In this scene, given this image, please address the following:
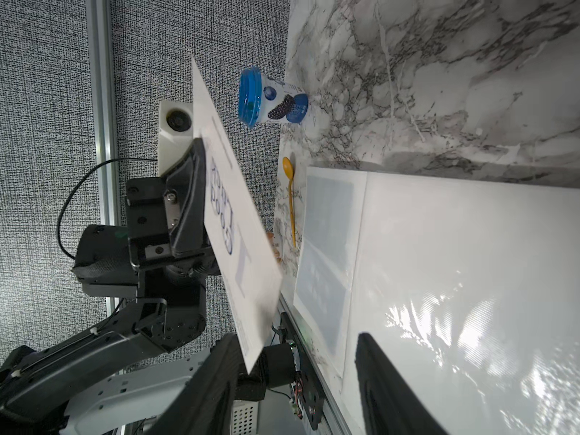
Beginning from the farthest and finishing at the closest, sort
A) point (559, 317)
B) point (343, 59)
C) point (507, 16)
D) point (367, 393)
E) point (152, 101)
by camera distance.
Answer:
point (152, 101)
point (343, 59)
point (507, 16)
point (559, 317)
point (367, 393)

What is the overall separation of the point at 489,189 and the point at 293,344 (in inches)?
16.88

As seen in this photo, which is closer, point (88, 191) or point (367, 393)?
point (367, 393)

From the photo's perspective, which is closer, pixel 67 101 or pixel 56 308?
pixel 67 101

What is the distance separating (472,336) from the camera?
15.7 cm

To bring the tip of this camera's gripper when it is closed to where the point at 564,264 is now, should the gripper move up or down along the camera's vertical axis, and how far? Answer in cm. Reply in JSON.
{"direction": "up", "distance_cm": 2.7}

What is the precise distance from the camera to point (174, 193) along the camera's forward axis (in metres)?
0.189

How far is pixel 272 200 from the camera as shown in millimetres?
727

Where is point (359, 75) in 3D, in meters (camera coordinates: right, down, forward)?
(0.086, -0.164, 0.293)

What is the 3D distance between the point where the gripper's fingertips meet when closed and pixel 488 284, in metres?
0.131

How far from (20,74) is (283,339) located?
0.729m

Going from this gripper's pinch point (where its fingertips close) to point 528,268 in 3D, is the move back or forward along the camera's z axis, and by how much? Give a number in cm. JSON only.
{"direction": "forward", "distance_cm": 3.4}

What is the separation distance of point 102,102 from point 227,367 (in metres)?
0.641

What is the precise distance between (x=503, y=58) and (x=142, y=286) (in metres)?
0.335

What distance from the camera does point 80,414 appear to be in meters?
0.331

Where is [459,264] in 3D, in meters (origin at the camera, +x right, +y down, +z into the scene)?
(0.118, 0.030, 0.166)

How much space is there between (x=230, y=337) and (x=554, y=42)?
21.0 centimetres

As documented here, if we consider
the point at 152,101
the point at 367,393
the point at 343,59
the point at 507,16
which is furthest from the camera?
the point at 152,101

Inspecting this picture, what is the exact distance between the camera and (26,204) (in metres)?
0.549

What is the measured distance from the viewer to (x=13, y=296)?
58.6cm

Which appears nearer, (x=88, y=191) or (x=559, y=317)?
(x=559, y=317)

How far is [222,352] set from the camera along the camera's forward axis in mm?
84

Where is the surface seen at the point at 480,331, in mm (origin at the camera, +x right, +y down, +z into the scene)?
(121, 67, 152)

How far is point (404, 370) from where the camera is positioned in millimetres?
211

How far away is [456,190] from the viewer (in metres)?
0.160

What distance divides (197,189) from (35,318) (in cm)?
75.3

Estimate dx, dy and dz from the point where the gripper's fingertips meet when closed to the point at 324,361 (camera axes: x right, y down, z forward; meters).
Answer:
(0.050, 0.159, 0.284)
